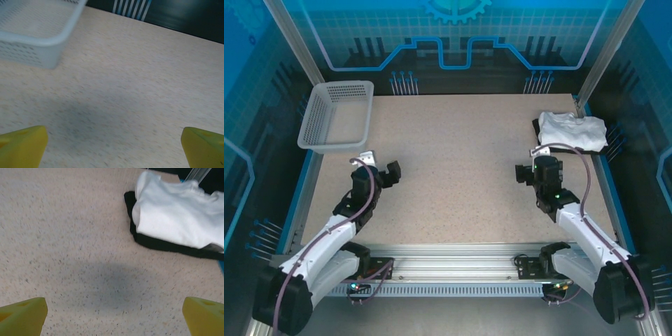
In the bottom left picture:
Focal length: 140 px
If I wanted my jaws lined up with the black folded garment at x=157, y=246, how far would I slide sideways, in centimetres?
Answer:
8.2 centimetres to the right
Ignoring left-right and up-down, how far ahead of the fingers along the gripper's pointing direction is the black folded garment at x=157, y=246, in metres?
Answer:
0.166 metres
